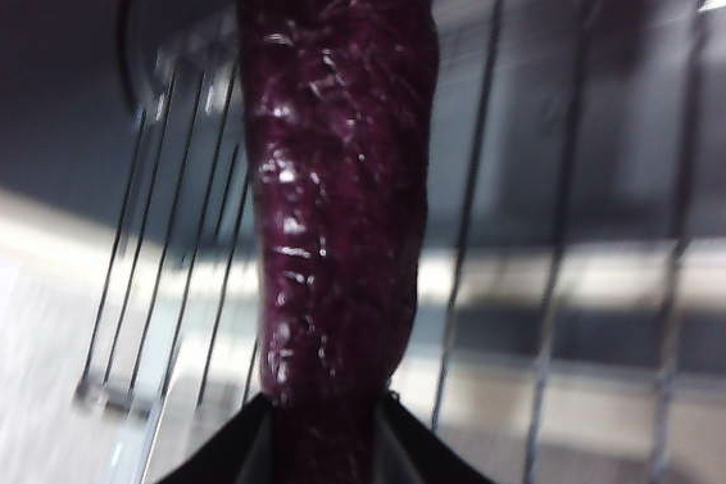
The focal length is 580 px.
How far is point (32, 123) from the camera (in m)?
0.254
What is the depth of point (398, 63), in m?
0.101
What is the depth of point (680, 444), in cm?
16.6
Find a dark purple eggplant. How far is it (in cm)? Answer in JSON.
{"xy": [339, 62], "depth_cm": 10.0}
